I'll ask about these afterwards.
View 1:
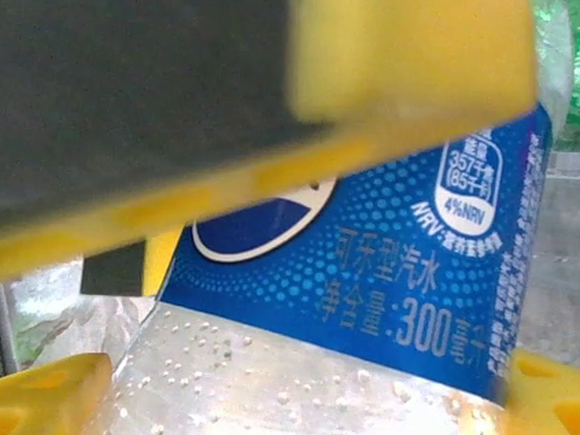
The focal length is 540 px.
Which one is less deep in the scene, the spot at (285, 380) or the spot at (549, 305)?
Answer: The spot at (285, 380).
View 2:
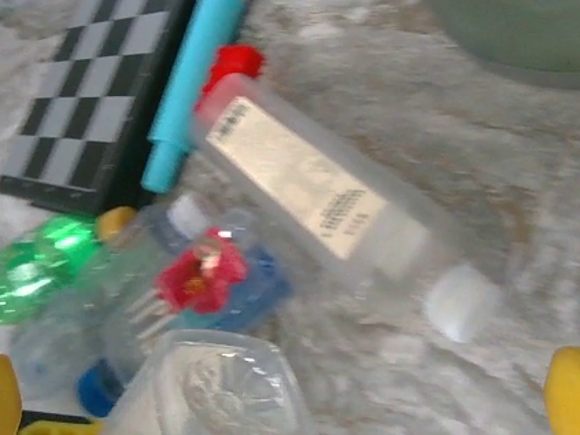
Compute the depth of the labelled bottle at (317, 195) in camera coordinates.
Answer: 10.3 inches.
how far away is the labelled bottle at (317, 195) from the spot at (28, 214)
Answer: 14.6 inches.
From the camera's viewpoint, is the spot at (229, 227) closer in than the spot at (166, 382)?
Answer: No.
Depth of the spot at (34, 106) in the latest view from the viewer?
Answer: 19.6 inches.
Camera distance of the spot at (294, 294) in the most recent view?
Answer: 12.6 inches.
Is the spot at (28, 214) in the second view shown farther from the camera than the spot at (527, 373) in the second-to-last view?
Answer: Yes.
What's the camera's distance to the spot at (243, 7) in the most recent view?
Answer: 16.5 inches.
